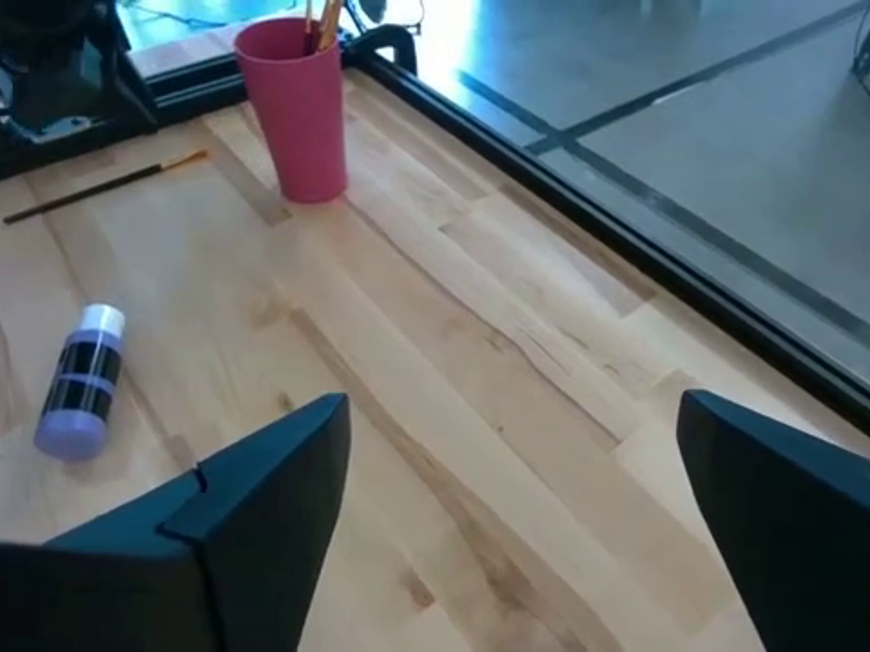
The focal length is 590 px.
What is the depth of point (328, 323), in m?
0.421
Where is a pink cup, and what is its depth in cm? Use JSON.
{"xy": [292, 82], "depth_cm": 42.2}
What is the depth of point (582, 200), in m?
0.500
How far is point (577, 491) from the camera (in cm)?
34.3
